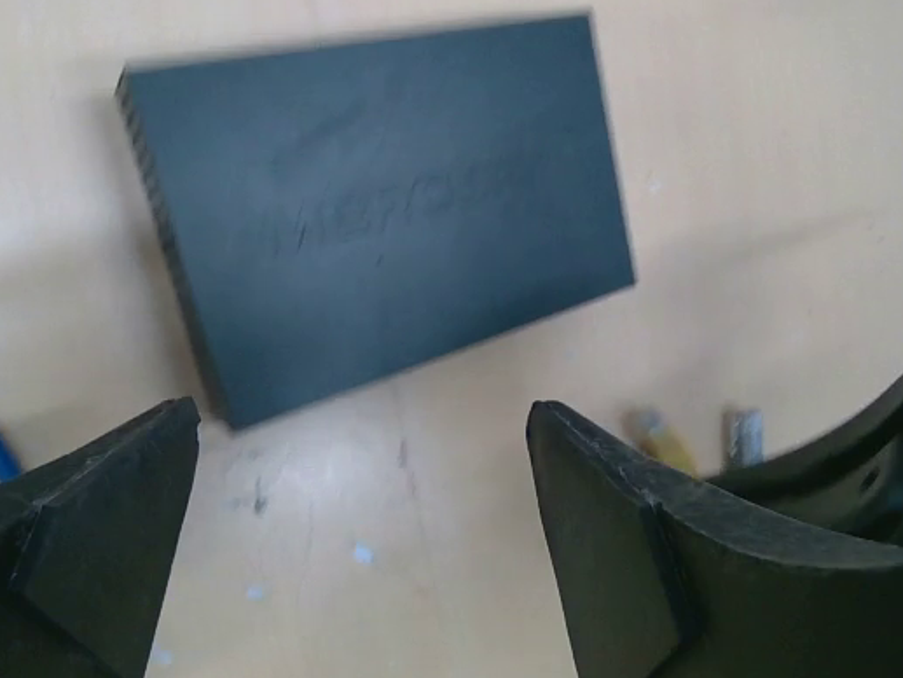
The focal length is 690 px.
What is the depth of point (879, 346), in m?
0.378
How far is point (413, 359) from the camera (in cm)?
21.4
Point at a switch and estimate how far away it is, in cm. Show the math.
Position in the image: (283, 329)
Edge pixels: (348, 42), (442, 356)
Apparent size = √((442 - 348)² + (356 - 42)²) = 328 px
Real size ≈ 9.8 cm
Distance = focal length × real size / apparent size = 690 × 9.8 / 328 = 20.6 cm
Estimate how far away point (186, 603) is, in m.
0.210
